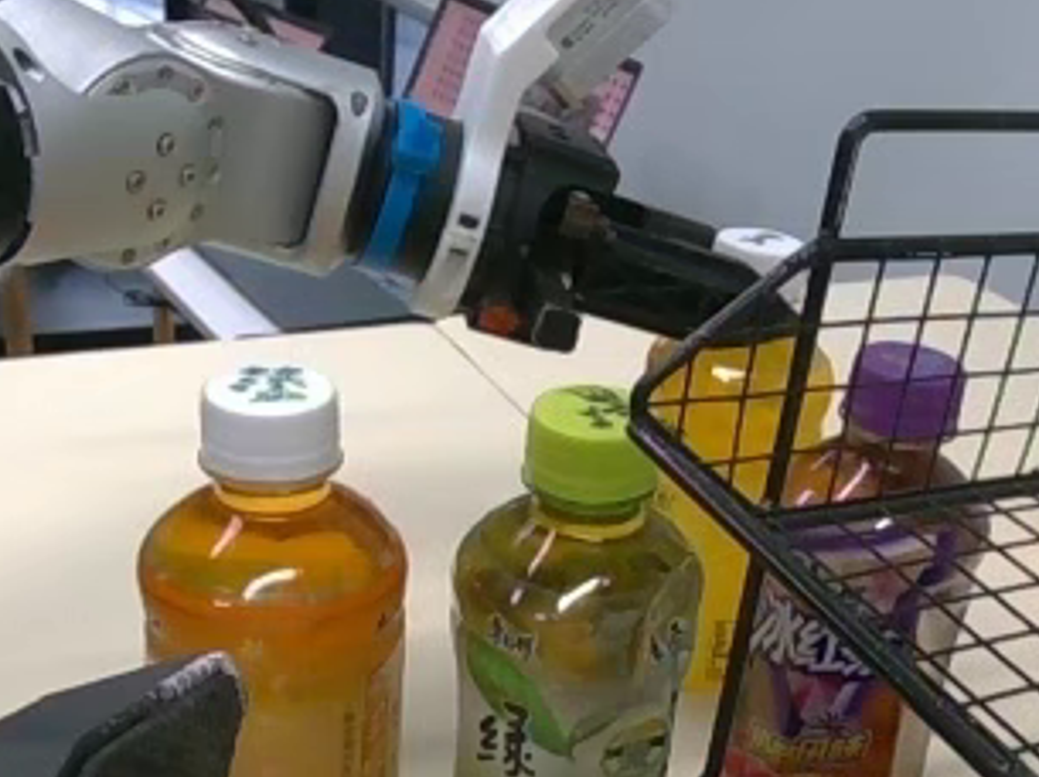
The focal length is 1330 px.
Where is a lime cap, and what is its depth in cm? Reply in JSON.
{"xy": [584, 465], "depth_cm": 28.7}
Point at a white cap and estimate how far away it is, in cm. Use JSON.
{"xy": [267, 414], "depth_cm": 27.1}
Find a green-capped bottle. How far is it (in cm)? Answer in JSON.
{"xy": [577, 584], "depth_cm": 29.7}
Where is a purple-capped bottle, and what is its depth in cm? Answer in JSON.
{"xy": [819, 727], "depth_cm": 36.2}
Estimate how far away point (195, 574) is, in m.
0.284
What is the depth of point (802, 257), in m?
0.226
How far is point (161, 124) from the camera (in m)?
0.330
